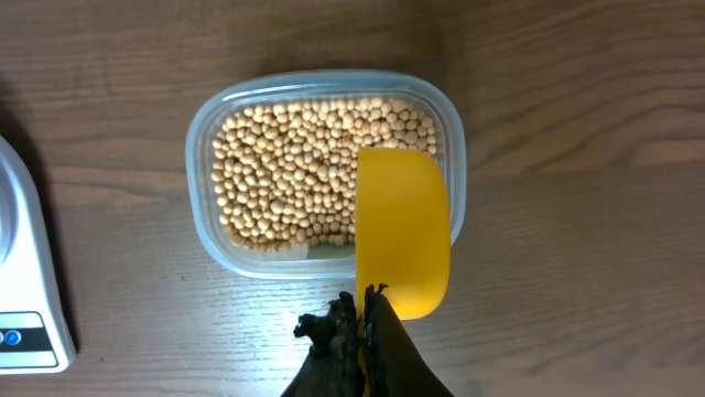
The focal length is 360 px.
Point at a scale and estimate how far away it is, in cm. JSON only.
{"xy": [38, 352], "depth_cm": 28.8}
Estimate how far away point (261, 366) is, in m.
0.310
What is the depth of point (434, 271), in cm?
11.4
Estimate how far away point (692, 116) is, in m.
0.268
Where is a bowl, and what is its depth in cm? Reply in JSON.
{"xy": [324, 260], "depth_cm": 22.2}
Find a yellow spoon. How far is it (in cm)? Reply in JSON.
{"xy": [402, 213], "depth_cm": 11.6}
